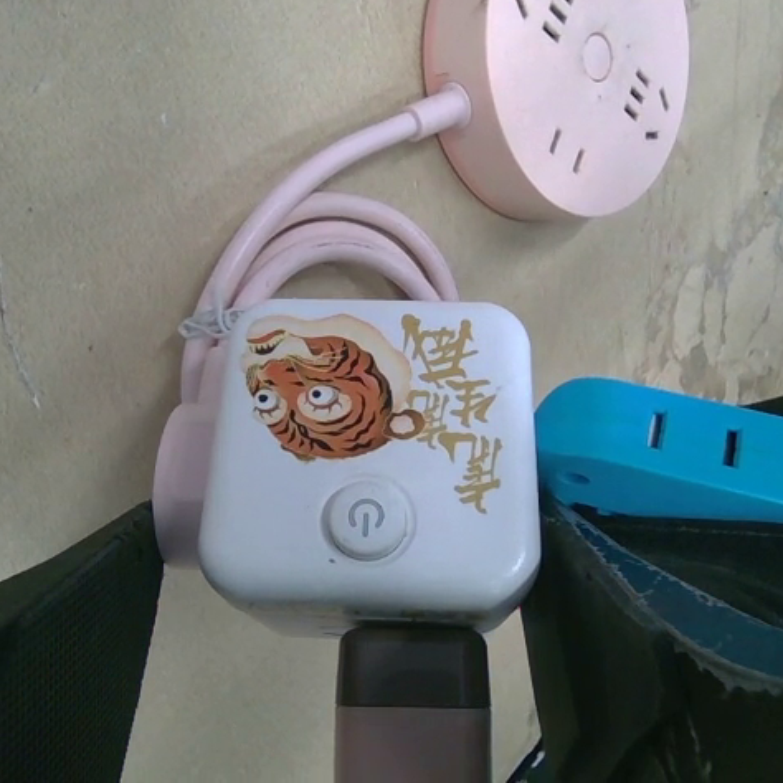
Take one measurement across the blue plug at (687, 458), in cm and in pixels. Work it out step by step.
True size ≈ 2.2 cm
Edge pixels: (676, 517), (700, 399)
Size in the image = √((700 - 676)² + (517 - 399)²) = 120 px
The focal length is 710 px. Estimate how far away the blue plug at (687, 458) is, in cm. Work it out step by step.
Distance = focal length · true size / size in the image = 710 · 2.2 / 120 = 13.0 cm
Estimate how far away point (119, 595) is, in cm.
11.2
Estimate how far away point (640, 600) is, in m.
0.092
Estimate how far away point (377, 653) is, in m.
0.117
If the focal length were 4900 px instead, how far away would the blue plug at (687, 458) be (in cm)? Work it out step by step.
Distance = focal length · true size / size in the image = 4900 · 2.2 / 120 = 89.8 cm
